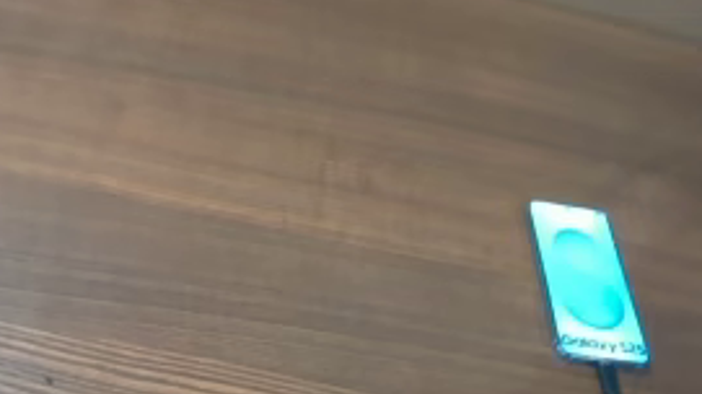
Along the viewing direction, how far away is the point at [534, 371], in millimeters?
Roughly 580 mm from the viewpoint.

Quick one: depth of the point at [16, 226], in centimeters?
It's roughly 54 cm from the lens.

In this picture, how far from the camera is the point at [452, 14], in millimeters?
855 mm.

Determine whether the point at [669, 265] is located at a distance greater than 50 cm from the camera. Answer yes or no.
yes

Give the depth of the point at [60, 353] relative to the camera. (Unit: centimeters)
I'd estimate 49 cm.

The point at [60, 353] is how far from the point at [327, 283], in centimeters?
It's about 19 cm.

